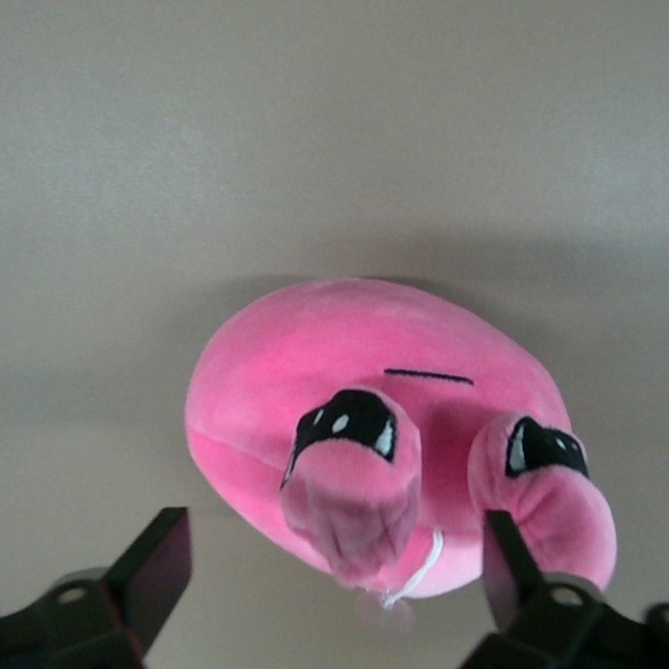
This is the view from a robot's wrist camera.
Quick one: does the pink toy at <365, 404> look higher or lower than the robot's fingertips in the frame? higher
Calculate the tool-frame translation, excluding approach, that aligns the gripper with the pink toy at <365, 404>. right by 9 millimeters / up by 39 millimeters
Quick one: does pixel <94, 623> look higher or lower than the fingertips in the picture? lower
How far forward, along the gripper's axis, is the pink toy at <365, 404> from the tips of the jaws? roughly 23 millimeters
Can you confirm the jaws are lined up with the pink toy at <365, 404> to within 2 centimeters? no
